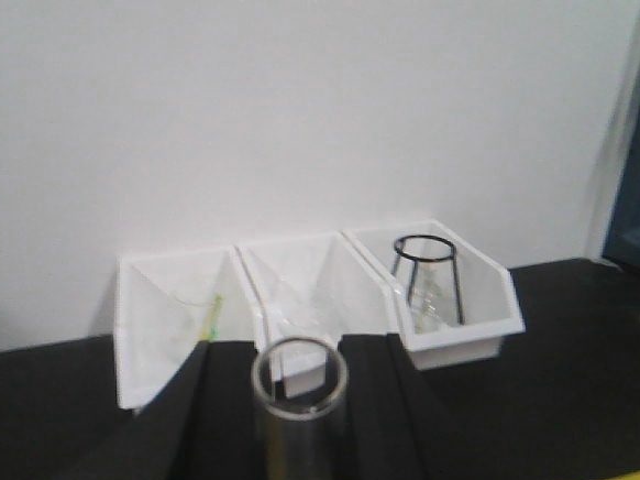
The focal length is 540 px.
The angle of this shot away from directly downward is 65°.
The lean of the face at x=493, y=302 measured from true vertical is 7°.
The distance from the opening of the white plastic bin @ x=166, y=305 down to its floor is 3.8in.
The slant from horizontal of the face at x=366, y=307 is 80°.
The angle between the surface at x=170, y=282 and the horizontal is 85°.
